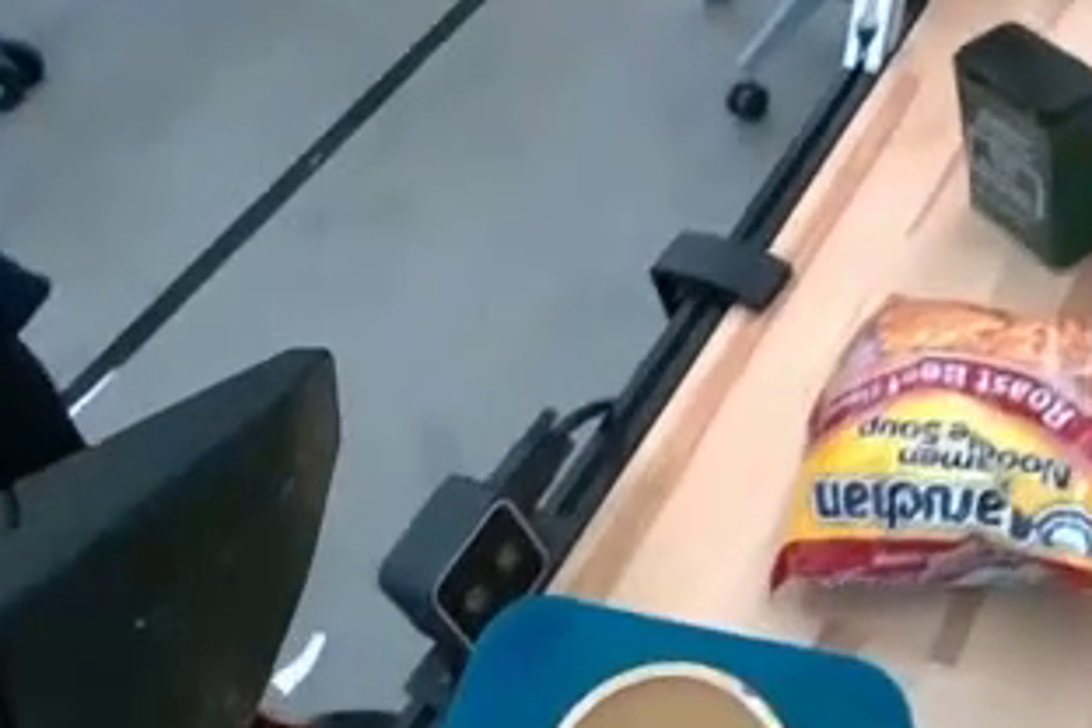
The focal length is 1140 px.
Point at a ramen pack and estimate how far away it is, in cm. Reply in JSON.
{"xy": [964, 488], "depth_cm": 33.3}
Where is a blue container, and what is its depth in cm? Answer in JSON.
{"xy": [558, 642], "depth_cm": 32.5}
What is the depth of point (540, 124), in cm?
201.4
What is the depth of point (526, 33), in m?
2.244
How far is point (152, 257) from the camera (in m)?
2.036
